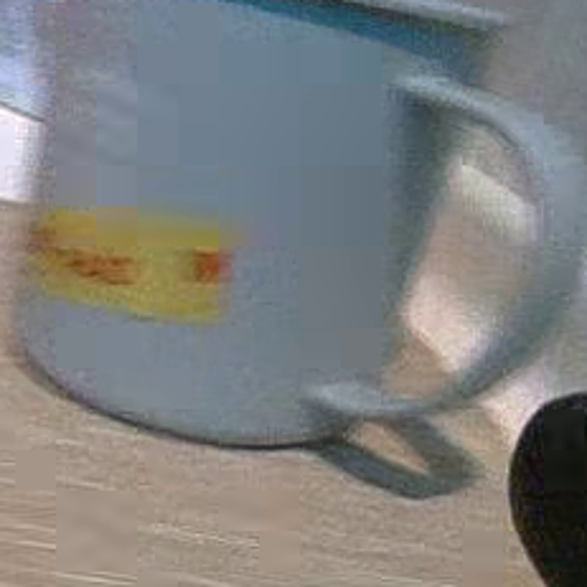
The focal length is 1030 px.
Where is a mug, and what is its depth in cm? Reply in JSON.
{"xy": [240, 191], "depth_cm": 15.9}
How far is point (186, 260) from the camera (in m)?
0.165
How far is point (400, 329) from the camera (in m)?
0.188
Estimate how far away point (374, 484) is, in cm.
16.7
